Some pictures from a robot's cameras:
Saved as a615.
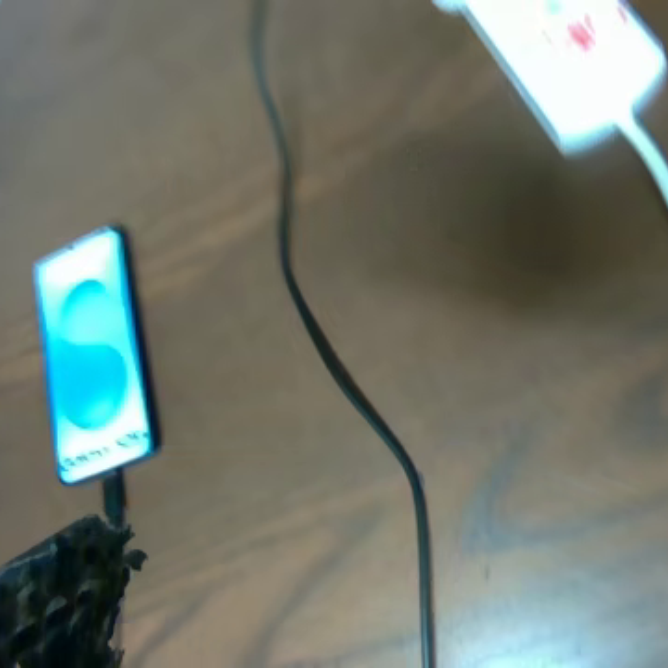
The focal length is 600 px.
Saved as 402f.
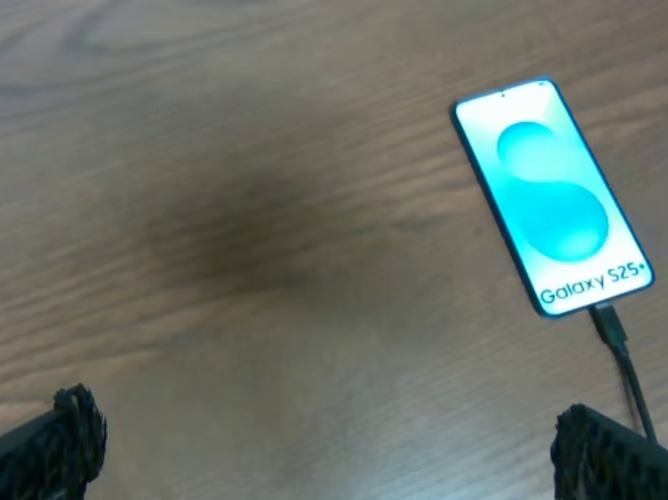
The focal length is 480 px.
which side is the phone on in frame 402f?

right

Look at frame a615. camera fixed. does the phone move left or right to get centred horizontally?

right

